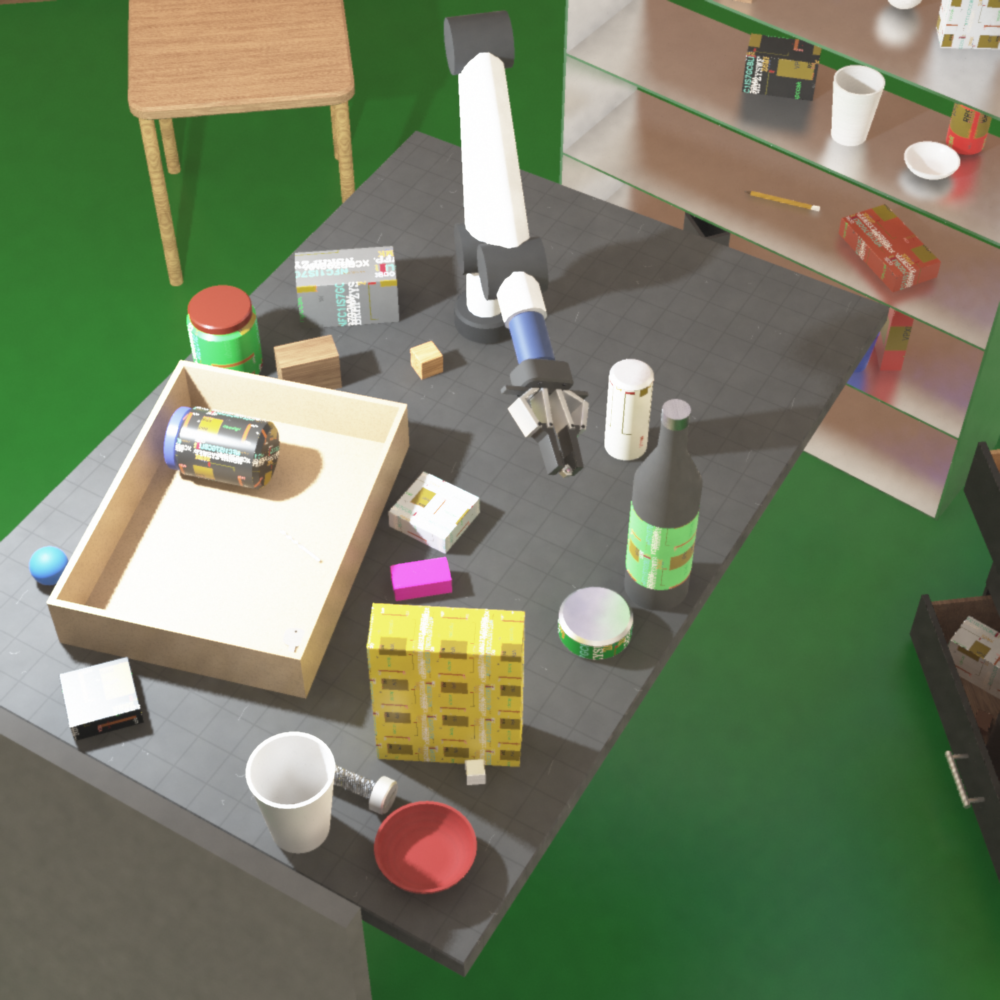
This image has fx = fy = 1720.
The spot at [321, 582] — depth in meters? around 2.0 m
The spot at [20, 515] — depth in meters? around 3.2 m
The block at [427, 360] — depth in meters? around 2.2 m
The can at [628, 409] — depth in meters? around 2.1 m
